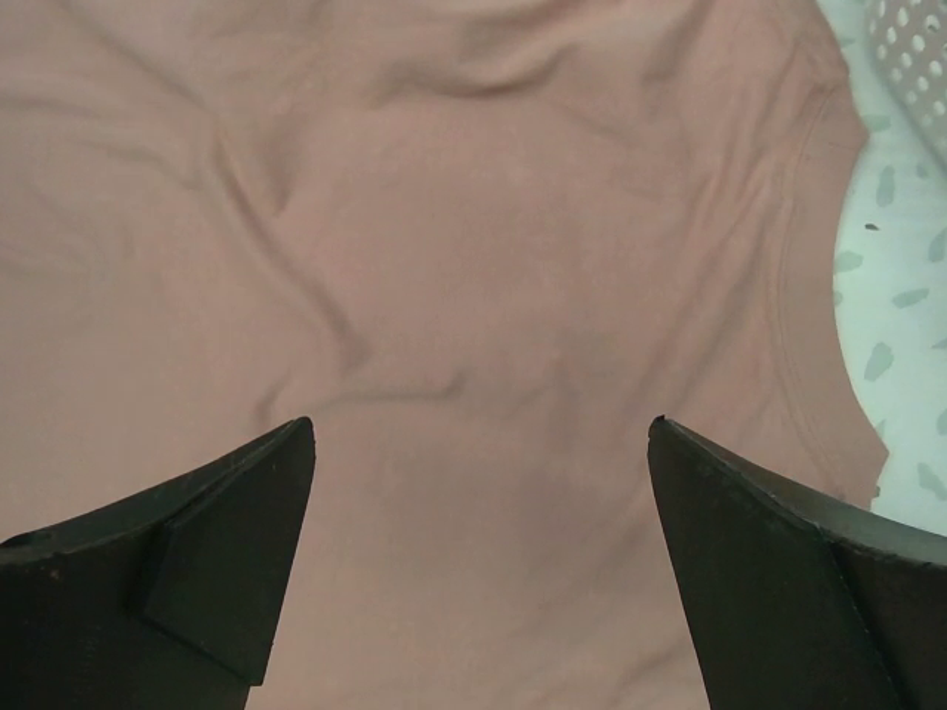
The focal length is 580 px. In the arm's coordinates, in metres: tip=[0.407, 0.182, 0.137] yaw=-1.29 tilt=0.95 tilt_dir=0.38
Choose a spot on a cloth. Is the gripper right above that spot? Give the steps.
Cloth: pixel (481, 235)
Going straight down, the gripper lands at: (521, 419)
Error right in the picture ≈ -0.018 m
Error up in the picture ≈ 0.086 m
Picture right, in the arm's axes = (cos(yaw), sin(yaw)) = (cos(-1.29), sin(-1.29)) = (0.277, -0.961)
Picture up, in the arm's axes = (-sin(yaw), cos(yaw)) = (0.961, 0.277)
Move = error right · picture right + error up · picture up = -0.018 · (0.277, -0.961) + 0.086 · (0.961, 0.277) = (0.078, 0.041) m
New position = tip + move = (0.407, 0.182) + (0.078, 0.041) = (0.485, 0.223) m
Distance to move = √(0.078² + 0.041²) = 0.088 m
Lined up (within 0.02 m)? 0.088 ≥ 0.02, so no
